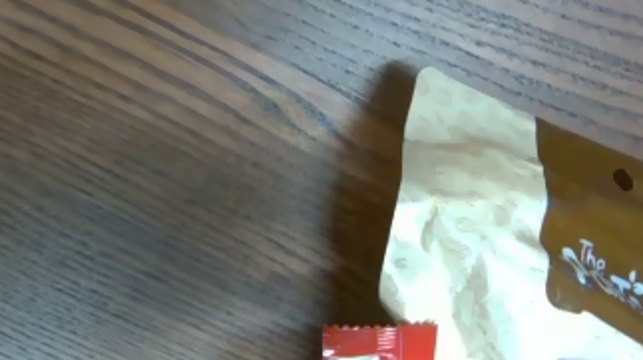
### Locate the tan paper pouch and estimate the distance from the camera (centimetres).
(526, 255), 19.7 centimeters

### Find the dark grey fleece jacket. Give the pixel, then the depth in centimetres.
I can't tell, because I don't see any dark grey fleece jacket.

